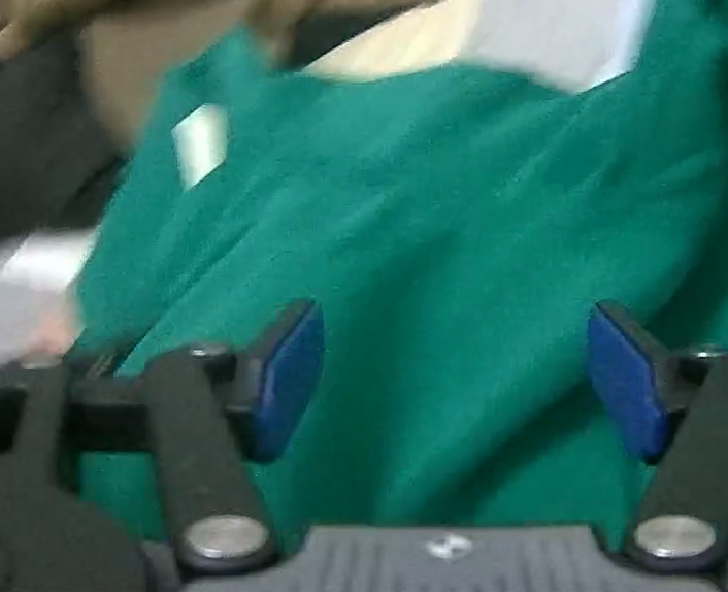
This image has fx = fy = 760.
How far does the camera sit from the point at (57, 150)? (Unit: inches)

Approx. 26.1 inches.

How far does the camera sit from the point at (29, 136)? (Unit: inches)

Approx. 26.4 inches.

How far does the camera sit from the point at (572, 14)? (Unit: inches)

Approx. 23.2 inches.

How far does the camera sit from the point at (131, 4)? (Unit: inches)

Approx. 27.9 inches.

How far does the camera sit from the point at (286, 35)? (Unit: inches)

Approx. 28.7 inches.

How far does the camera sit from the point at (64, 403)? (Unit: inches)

Approx. 3.3 inches.

